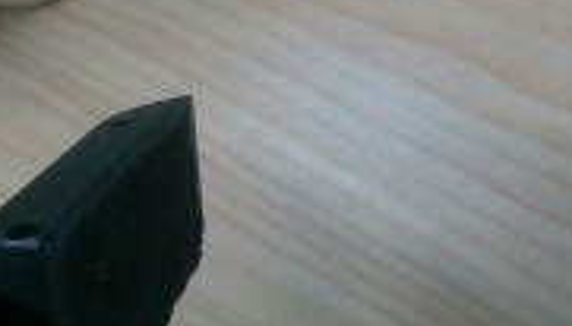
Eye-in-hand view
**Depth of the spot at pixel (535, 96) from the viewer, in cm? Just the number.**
16.7

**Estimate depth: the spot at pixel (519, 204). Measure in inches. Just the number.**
6.1

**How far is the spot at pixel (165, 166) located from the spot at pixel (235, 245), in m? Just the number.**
0.079

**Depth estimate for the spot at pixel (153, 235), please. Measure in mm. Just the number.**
85

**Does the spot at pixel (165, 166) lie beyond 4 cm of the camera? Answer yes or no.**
yes

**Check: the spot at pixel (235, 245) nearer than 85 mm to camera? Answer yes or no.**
no

